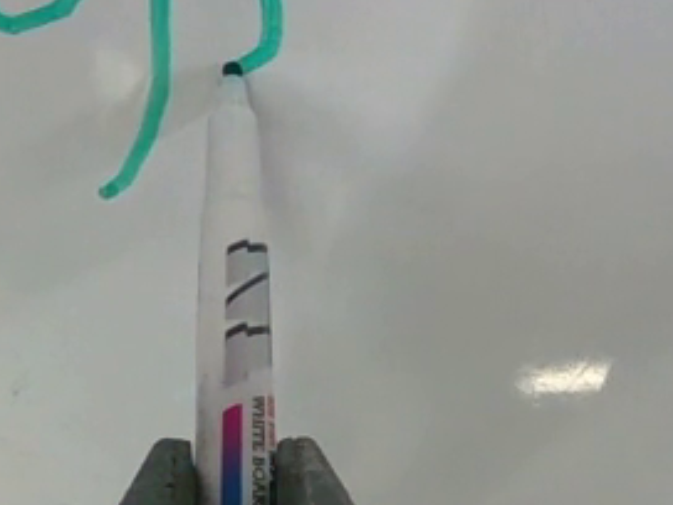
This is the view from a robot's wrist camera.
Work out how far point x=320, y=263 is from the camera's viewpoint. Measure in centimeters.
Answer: Roughly 19.7 centimeters from the viewpoint.
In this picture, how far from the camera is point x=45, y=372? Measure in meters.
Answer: It's roughly 0.221 meters from the lens.
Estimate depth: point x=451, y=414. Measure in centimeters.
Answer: Somewhere near 20.9 centimeters.
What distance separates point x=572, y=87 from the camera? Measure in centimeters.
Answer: 17.4 centimeters.
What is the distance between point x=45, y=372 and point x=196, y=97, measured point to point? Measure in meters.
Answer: Around 0.073 meters.
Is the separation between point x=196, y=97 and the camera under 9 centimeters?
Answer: no
